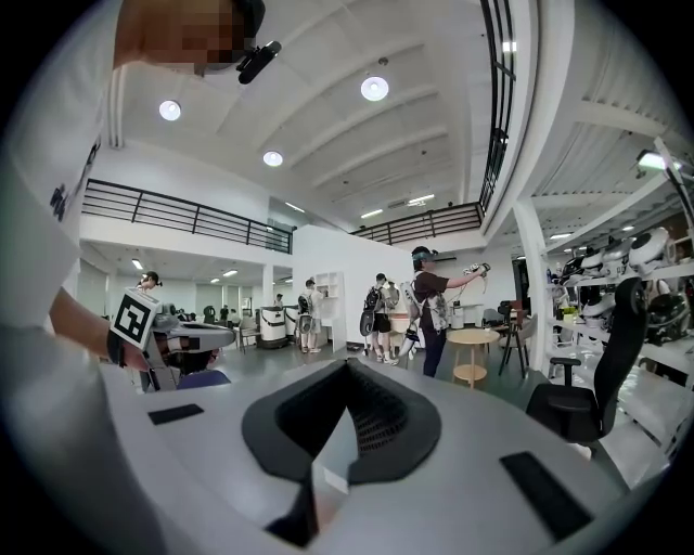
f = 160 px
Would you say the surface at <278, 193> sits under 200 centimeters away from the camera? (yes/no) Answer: no
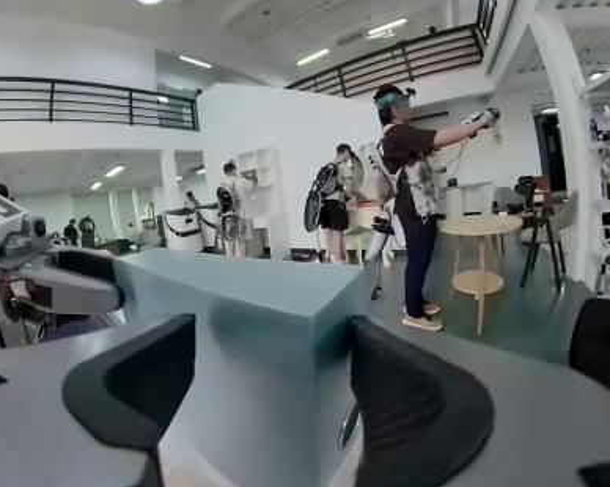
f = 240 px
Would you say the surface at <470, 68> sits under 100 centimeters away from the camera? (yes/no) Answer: no
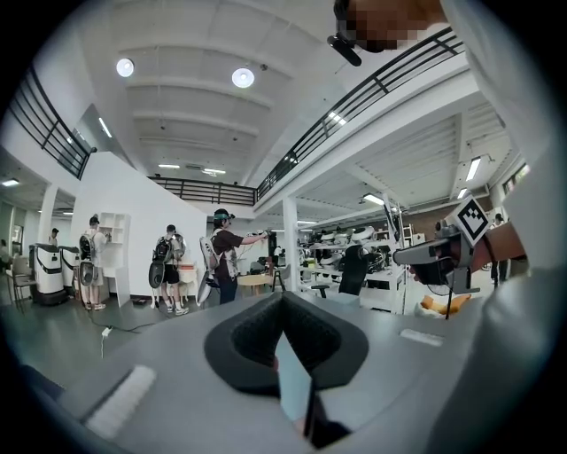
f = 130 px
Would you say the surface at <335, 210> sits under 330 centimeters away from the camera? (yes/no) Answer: no
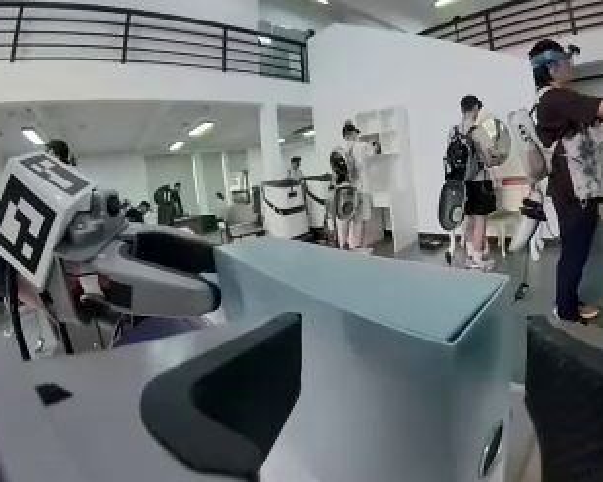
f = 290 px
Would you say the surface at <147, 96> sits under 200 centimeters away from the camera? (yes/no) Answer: no
